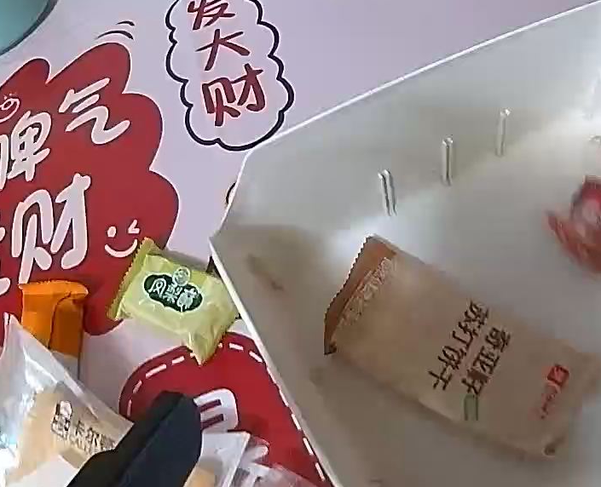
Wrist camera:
orange packet (x, y)	53,309
green packet pixel	174,300
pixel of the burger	burger not found
white bin pixel	281,175
